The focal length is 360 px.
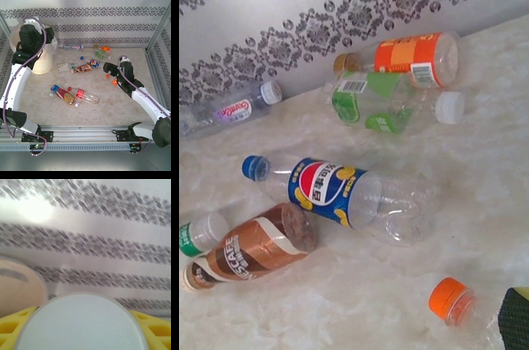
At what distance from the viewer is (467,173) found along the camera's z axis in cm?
36.0

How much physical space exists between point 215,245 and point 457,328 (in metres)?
0.265

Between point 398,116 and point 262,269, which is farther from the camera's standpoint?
point 398,116

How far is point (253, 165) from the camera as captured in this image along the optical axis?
420mm

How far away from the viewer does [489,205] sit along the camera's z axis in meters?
0.333

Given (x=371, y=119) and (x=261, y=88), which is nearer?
(x=371, y=119)

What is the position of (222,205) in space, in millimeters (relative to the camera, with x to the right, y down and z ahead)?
(-176, 41, 470)

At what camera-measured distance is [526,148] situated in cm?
35.0

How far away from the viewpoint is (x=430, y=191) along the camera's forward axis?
1.192 ft

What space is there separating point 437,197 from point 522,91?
0.483 ft

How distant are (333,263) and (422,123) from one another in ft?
0.604

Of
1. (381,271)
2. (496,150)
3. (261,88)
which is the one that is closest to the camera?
(381,271)

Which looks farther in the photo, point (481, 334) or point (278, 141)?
point (278, 141)

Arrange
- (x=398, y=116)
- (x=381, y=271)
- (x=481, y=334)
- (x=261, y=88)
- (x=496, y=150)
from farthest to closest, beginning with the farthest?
(x=261, y=88) > (x=398, y=116) > (x=496, y=150) > (x=381, y=271) > (x=481, y=334)

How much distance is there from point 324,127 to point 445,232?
21.6cm

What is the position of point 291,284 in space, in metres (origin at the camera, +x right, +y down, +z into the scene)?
(-0.065, 0.112, 0.366)

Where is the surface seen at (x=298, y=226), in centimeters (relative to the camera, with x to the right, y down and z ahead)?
(-5.5, 5.1, 35.4)

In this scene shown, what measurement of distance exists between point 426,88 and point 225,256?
28.0cm

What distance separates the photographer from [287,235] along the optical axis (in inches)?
12.94

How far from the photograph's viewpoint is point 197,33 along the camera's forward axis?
0.464 metres

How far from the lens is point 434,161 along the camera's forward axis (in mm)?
382

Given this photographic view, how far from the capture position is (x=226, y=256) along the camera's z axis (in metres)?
0.349

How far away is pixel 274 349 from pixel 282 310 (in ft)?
0.116
